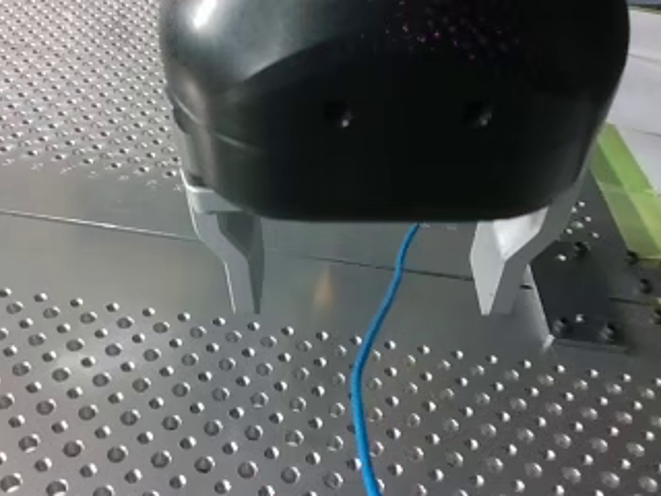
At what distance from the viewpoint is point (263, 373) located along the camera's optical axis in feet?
1.107

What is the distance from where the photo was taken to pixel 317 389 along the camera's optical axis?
0.333 meters

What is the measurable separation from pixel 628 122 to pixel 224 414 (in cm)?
53.2

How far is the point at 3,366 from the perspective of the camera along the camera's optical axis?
0.314m

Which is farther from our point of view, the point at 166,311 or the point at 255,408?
the point at 166,311

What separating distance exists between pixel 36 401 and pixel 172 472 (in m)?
0.078

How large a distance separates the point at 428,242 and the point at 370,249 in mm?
44

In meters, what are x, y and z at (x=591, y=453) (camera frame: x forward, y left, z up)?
(0.324, -0.135, -0.106)

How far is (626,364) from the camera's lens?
0.377 metres

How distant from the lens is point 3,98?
511 millimetres

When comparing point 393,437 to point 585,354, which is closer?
point 393,437

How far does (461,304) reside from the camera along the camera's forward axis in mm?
398

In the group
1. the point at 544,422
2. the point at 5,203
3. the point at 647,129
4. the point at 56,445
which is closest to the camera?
the point at 56,445

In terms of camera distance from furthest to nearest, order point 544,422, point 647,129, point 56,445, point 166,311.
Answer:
1. point 647,129
2. point 166,311
3. point 544,422
4. point 56,445

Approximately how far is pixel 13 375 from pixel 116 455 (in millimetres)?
72

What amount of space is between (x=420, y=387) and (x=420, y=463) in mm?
47

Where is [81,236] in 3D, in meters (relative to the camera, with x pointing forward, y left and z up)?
(0.397, 0.157, 0.007)

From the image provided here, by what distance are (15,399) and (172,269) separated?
117 millimetres

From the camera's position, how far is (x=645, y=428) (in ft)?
1.120

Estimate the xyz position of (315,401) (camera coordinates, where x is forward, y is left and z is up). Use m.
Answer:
(0.324, 0.008, -0.080)

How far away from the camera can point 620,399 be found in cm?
35.5

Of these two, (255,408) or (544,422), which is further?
(544,422)

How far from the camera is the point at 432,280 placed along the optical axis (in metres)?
0.414
